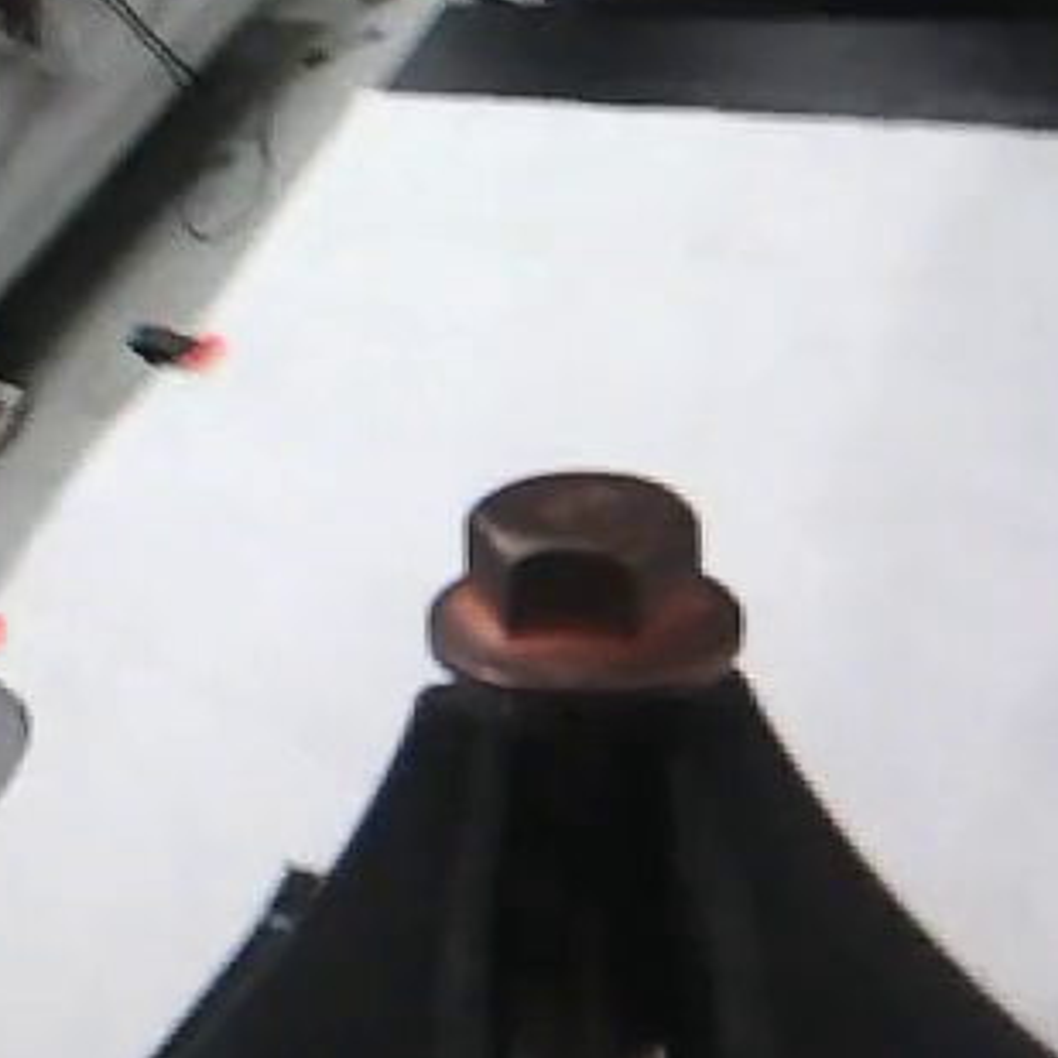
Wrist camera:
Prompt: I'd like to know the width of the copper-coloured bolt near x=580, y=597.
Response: 1.6cm

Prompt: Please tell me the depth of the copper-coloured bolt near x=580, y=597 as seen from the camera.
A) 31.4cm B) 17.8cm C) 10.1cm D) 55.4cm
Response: C) 10.1cm

